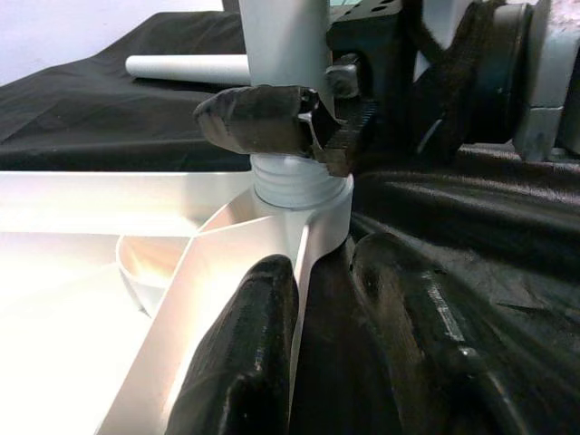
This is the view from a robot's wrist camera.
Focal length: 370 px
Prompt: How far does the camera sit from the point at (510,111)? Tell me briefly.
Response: Around 11.3 centimeters.

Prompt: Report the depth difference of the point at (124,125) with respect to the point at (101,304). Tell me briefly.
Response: Around 15.4 centimeters, I think.

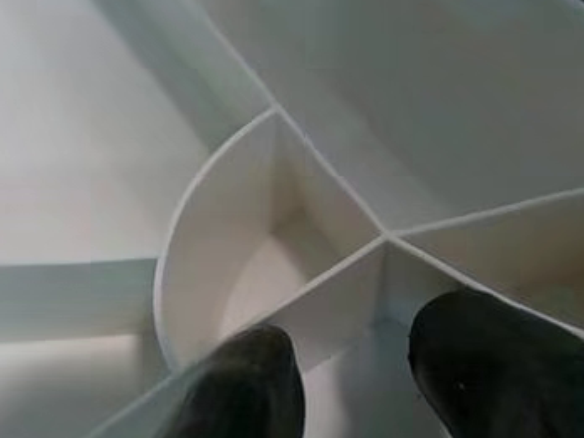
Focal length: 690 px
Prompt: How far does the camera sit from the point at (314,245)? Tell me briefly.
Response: Around 13.3 centimeters.

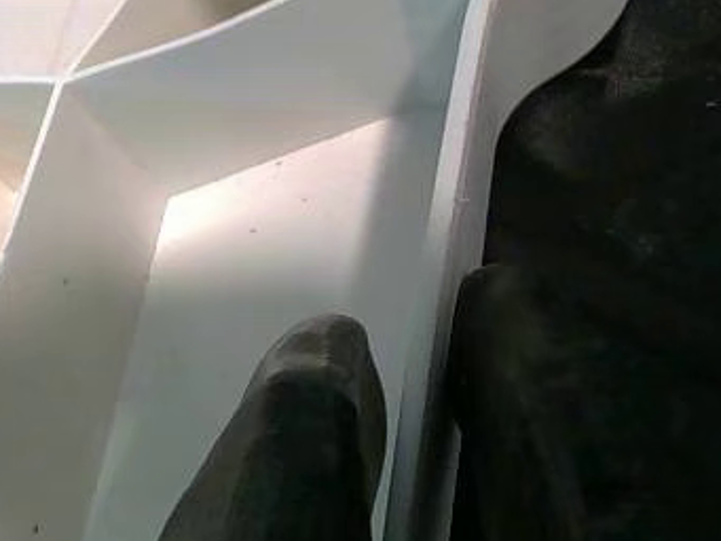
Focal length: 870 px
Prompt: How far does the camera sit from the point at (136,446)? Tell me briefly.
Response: Around 13.2 centimeters.

